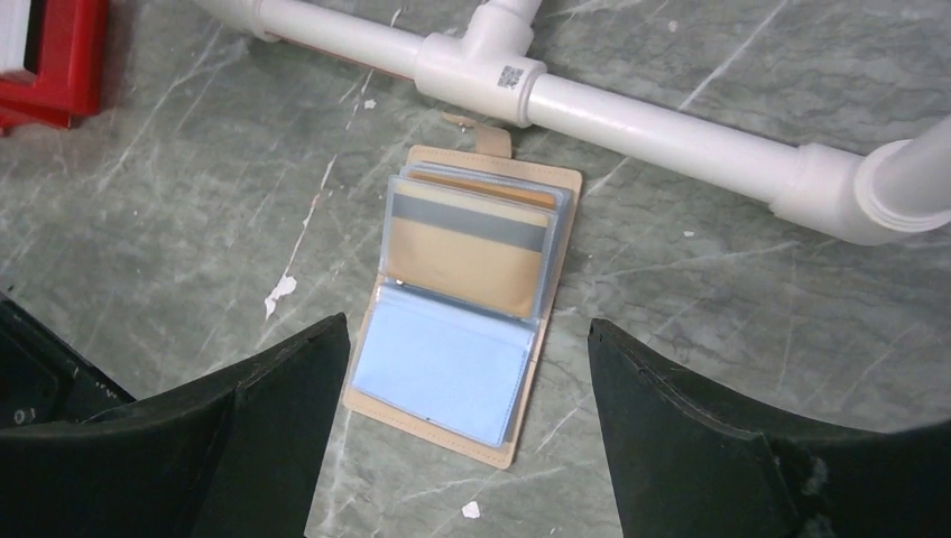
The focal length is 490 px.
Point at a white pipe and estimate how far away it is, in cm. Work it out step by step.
Pixel: (704, 150)
Edges: (530, 98), (788, 177)
Apparent size = sqrt((788 - 530)**2 + (177 - 98)**2) = 270 px
Physical size ~ 12.0 cm
Depth = focal length * physical size / apparent size = 490 * 12.0 / 270 = 21.8 cm
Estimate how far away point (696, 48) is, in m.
0.24
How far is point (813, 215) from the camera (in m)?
0.20
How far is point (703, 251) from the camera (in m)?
0.23
